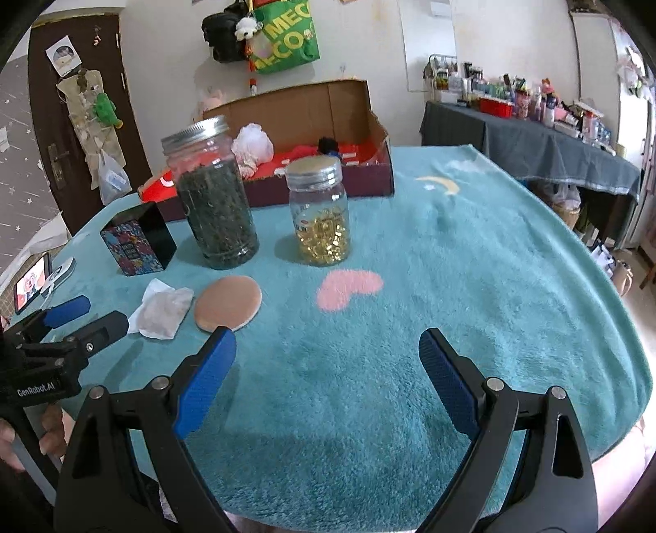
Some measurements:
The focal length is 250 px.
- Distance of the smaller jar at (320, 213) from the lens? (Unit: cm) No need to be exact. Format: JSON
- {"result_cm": 18}
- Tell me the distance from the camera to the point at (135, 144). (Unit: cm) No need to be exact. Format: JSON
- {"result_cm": 124}
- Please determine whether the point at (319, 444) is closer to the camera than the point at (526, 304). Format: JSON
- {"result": true}
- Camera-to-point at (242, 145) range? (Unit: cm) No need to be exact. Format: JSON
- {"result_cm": 40}
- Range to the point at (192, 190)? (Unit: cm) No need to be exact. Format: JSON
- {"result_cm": 17}
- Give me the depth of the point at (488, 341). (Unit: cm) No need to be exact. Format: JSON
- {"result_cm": 12}
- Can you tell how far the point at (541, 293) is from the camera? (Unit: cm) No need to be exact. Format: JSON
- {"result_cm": 14}
